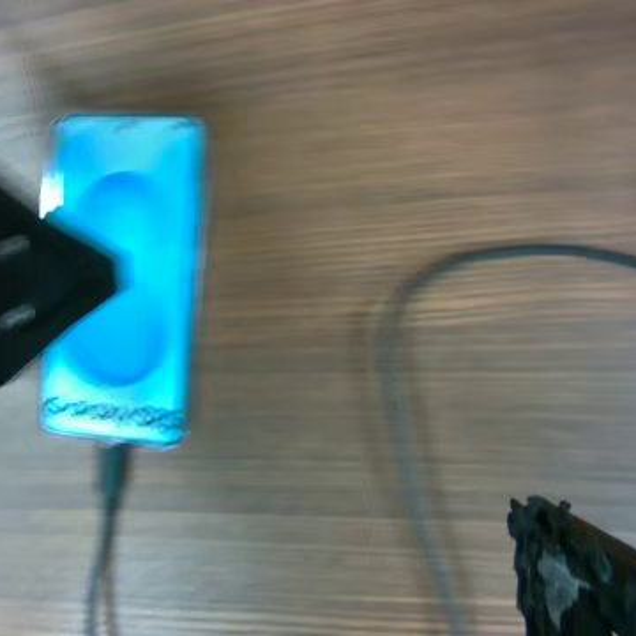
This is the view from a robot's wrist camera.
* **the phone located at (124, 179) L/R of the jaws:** left
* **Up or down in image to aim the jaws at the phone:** up
